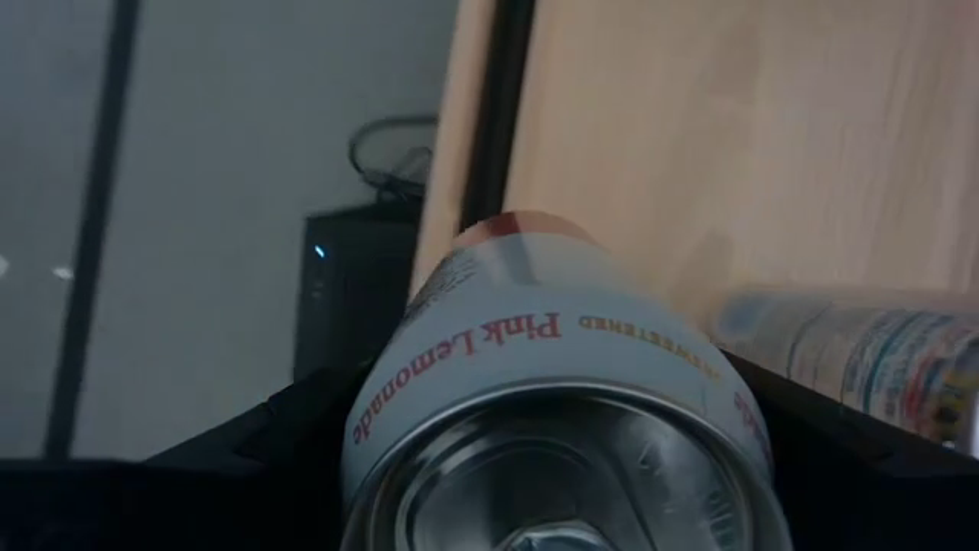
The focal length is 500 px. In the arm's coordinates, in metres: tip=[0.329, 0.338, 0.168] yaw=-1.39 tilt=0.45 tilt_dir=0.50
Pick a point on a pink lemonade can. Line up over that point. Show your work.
Pink lemonade can: at (559, 381)
Where the gripper would land: (538, 366)
Gap right in the picture ≈ 0.006 m
Gap up in the picture ≈ 0.004 m
Picture right, in the arm's axes = (cos(yaw), sin(yaw)) = (cos(-1.39), sin(-1.39)) = (0.180, -0.984)
Picture up, in the arm's axes = (-sin(yaw), cos(yaw)) = (0.984, 0.180)
Move = gap right × picture right + gap up × picture up = 0.006 × (0.180, -0.984) + 0.004 × (0.984, 0.180) = (0.005, -0.005) m
Goal = tip + move = (0.329, 0.338) + (0.005, -0.005) = (0.334, 0.333) m
Length of the move = √(0.005² + (-0.005)²) = 0.007 m
Lined up already (within 0.02 m)? 0.007 < 0.02, so yes
